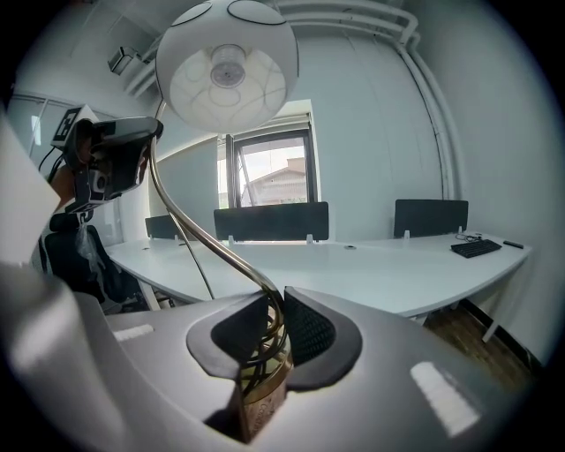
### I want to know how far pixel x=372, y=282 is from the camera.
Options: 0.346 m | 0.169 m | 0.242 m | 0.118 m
0.346 m

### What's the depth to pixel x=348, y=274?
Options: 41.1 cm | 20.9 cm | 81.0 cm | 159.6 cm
41.1 cm

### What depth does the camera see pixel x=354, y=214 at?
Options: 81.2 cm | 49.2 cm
81.2 cm

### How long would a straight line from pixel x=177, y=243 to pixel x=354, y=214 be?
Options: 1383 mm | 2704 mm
1383 mm

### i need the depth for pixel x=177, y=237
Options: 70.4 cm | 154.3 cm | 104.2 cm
104.2 cm

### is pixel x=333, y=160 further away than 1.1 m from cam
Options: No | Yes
No

